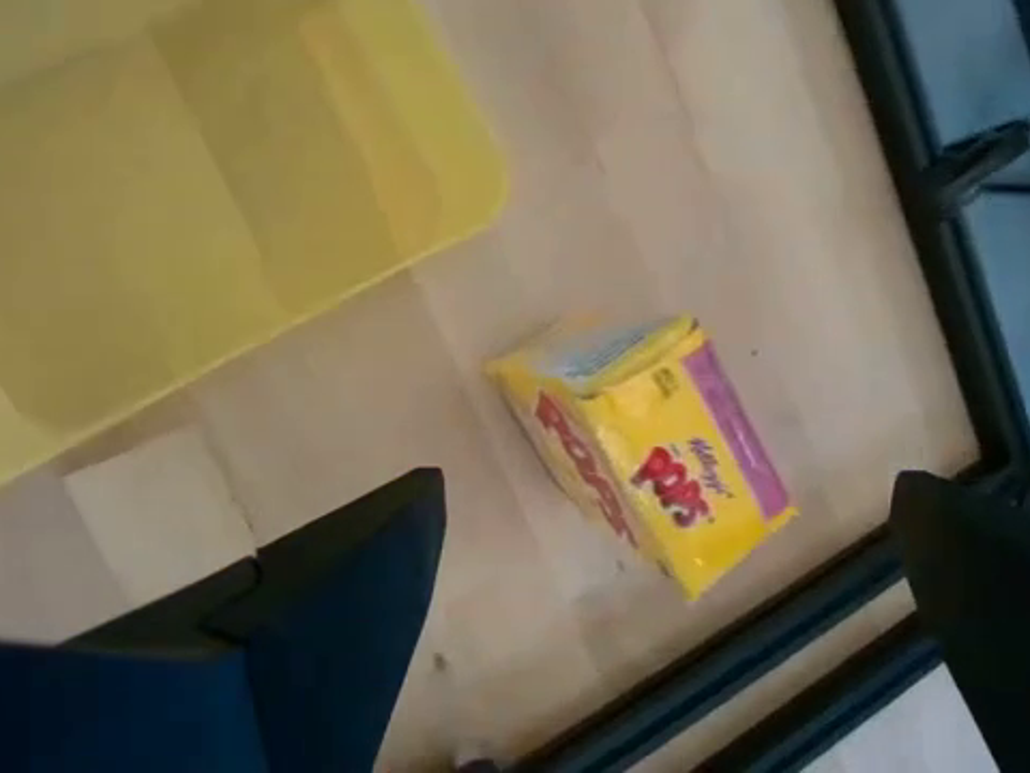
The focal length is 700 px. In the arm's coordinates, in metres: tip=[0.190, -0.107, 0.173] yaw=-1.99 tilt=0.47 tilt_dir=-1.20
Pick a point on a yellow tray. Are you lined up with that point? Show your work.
Yellow tray: pixel (164, 194)
Spot straight below the gripper: (480, 410)
Gap right in the picture ≈ -0.114 m
Gap up in the picture ≈ 0.079 m
Picture right, in the arm's axes = (cos(yaw), sin(yaw)) = (cos(-1.99), sin(-1.99)) = (-0.407, -0.913)
Picture up, in the arm's axes = (-sin(yaw), cos(yaw)) = (0.913, -0.407)
Move = gap right * picture right + gap up * picture up = -0.114 * (-0.407, -0.913) + 0.079 * (0.913, -0.407) = (0.119, 0.072) m
New position = tip + move = (0.190, -0.107) + (0.119, 0.072) = (0.309, -0.035) m
Length of the move = sqrt(0.119^2 + 0.072^2) = 0.139 m
Lined up (within 0.02 m)? 0.139 >= 0.02, so no
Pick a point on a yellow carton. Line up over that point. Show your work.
Yellow carton: pixel (646, 484)
Spot straight below the gripper: (480, 410)
Gap right in the picture ≈ 0.025 m
Gap up in the picture ≈ -0.012 m
Picture right, in the arm's axes = (cos(yaw), sin(yaw)) = (cos(-1.99), sin(-1.99)) = (-0.407, -0.913)
Picture up, in the arm's axes = (-sin(yaw), cos(yaw)) = (0.913, -0.407)
Move = gap right * picture right + gap up * picture up = 0.025 * (-0.407, -0.913) + (-0.012) * (0.913, -0.407) = (-0.021, -0.018) m
New position = tip + move = (0.190, -0.107) + (-0.021, -0.018) = (0.169, -0.125) m
Length of the move = sqrt((-0.021)^2 + (-0.018)^2) = 0.028 m
Already lined up (within 0.02 m)? 0.028 >= 0.02, so no
